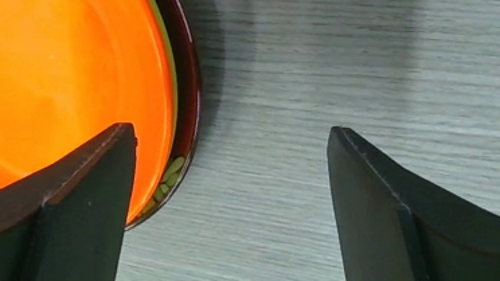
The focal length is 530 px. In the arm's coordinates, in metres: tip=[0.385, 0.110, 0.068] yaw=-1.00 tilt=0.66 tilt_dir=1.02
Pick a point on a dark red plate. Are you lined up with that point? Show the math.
Dark red plate: pixel (187, 59)
Spot straight below the gripper: (274, 84)
Gap right in the picture ≈ -0.025 m
Gap up in the picture ≈ 0.013 m
Picture right, in the arm's axes = (cos(yaw), sin(yaw)) = (cos(-1.00), sin(-1.00)) = (0.540, -0.841)
Picture up, in the arm's axes = (-sin(yaw), cos(yaw)) = (0.841, 0.540)
Move = gap right * picture right + gap up * picture up = -0.025 * (0.540, -0.841) + 0.013 * (0.841, 0.540) = (-0.003, 0.028) m
Target = tip + move = (0.385, 0.110) + (-0.003, 0.028) = (0.382, 0.138) m
Distance to move = sqrt((-0.003)^2 + 0.028^2) = 0.028 m
Lined up (within 0.02 m)? 0.028 >= 0.02, so no
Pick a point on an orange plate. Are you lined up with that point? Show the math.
Orange plate: pixel (8, 59)
Spot straight below the gripper: (274, 84)
Gap right in the picture ≈ -0.109 m
Gap up in the picture ≈ 0.003 m
Picture right, in the arm's axes = (cos(yaw), sin(yaw)) = (cos(-1.00), sin(-1.00)) = (0.540, -0.841)
Picture up, in the arm's axes = (-sin(yaw), cos(yaw)) = (0.841, 0.540)
Move = gap right * picture right + gap up * picture up = -0.109 * (0.540, -0.841) + 0.003 * (0.841, 0.540) = (-0.056, 0.093) m
Target = tip + move = (0.385, 0.110) + (-0.056, 0.093) = (0.329, 0.203) m
Distance to move = sqrt((-0.056)^2 + 0.093^2) = 0.109 m
Lined up (within 0.02 m)? 0.109 >= 0.02, so no
